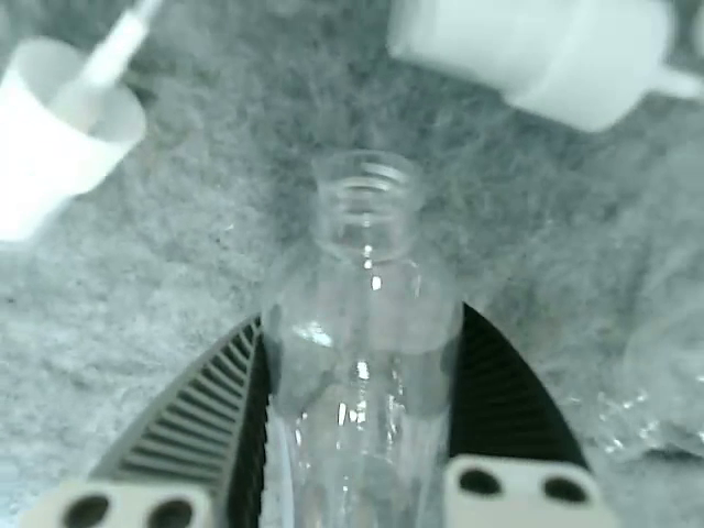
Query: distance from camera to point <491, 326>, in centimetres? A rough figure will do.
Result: Approx. 12 cm.
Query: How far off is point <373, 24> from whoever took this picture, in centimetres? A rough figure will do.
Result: Approx. 11 cm.
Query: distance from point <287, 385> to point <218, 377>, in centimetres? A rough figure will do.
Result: Approx. 2 cm.
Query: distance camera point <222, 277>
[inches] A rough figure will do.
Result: Approx. 6 in.
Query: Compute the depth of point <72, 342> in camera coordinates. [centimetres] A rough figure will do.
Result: Approx. 15 cm.
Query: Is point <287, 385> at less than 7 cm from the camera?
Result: No.
